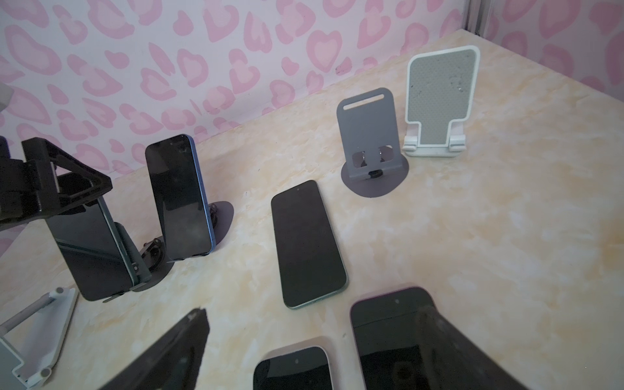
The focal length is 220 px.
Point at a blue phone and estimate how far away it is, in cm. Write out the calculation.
Position in the image: (179, 196)
Edge pixels: (169, 138), (192, 256)
Apparent size = √((192 − 169)² + (256 − 138)²) = 120 px
Actual size ≈ 14.6 cm
Distance = focal length × actual size ÷ apparent size = 220 × 14.6 ÷ 120 = 26.8 cm
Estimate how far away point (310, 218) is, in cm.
27.1
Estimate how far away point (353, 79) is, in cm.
44.9
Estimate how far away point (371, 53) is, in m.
0.467
